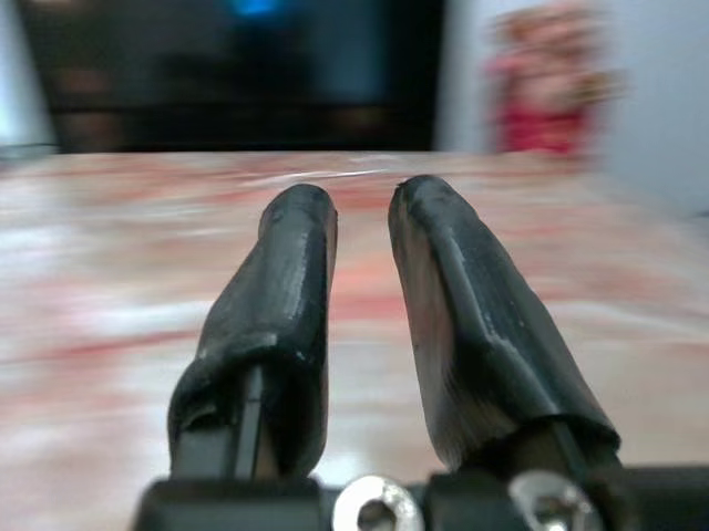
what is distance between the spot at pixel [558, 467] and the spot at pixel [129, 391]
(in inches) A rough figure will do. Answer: 10in.
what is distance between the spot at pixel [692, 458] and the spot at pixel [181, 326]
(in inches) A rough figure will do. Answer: 12in.
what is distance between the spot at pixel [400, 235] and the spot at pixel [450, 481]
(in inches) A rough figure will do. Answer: 2in.
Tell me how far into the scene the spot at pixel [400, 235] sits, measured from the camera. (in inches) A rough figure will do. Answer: 4in.
